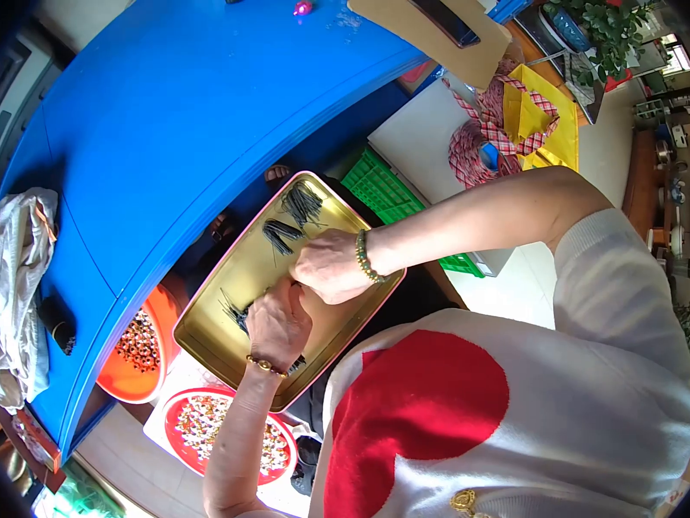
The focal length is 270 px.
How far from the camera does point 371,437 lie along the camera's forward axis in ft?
0.563

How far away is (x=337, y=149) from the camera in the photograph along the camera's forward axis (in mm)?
839

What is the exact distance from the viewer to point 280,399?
0.356 metres

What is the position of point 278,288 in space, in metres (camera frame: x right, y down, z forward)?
(-0.075, 0.033, 0.290)

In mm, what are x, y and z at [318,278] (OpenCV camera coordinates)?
(-28, 20, 271)

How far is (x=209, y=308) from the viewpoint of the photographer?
351 mm

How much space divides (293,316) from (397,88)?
36.05 inches

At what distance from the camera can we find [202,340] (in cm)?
35.2

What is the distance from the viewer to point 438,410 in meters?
0.160

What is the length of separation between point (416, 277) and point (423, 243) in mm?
319

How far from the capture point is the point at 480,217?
0.619 ft

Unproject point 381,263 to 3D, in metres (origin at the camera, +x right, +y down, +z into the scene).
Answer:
(0.033, 0.004, 0.237)

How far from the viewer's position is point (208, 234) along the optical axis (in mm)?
748

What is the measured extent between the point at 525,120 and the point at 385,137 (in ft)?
1.242

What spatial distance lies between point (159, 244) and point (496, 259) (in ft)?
2.154

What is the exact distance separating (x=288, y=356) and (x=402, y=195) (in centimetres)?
51.0

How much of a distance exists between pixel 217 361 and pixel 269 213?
24.1 cm

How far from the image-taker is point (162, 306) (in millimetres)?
511
